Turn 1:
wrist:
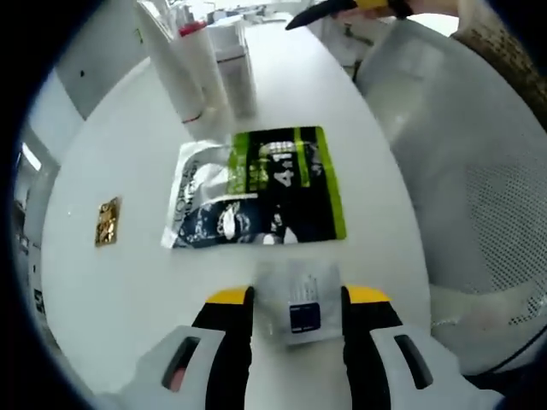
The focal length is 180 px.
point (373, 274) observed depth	12.5 centimetres
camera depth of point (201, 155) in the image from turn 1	16.6 centimetres
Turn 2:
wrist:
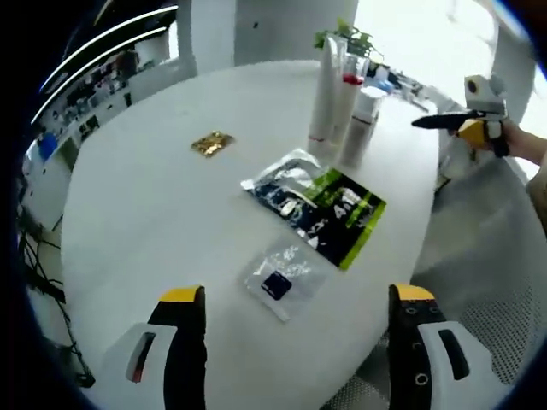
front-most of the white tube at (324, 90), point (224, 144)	the white tube at (324, 90)
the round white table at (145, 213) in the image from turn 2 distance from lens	18.8 centimetres
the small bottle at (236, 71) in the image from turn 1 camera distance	12.5 centimetres
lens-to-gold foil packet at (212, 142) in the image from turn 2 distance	28.4 centimetres
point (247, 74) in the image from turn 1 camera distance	13.6 centimetres
